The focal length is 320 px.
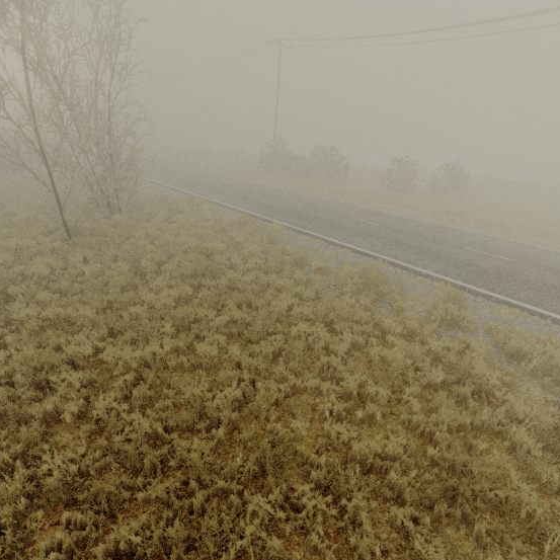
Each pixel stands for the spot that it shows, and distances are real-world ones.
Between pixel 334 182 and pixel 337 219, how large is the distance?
47.9 ft

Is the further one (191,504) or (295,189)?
(295,189)

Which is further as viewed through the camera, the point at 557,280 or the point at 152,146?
the point at 152,146

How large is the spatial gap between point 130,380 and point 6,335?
3.92m

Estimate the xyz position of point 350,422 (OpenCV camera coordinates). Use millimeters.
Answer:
(1295, 2620, 5950)

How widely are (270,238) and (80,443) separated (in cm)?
1051

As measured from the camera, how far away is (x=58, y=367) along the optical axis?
6.34 m

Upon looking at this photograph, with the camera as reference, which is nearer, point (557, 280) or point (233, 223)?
point (557, 280)

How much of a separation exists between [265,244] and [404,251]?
571 centimetres

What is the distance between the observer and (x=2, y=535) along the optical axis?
153 inches

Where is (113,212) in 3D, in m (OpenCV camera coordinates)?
(-8.95, -3.66, 17.29)

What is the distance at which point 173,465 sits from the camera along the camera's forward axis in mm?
4750

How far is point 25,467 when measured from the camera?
16.0 feet

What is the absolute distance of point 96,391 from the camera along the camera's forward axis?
5757mm

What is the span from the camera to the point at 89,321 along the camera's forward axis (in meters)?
7.90

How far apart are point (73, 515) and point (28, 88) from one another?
13419 millimetres

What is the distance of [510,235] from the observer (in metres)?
17.2

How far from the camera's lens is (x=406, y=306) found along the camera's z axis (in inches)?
372

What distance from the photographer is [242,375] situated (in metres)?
6.84

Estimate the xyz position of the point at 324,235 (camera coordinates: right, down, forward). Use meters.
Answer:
(2.07, -2.09, 15.24)

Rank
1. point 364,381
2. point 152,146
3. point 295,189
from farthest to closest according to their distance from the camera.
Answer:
point 152,146, point 295,189, point 364,381

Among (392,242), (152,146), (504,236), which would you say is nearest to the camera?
(392,242)
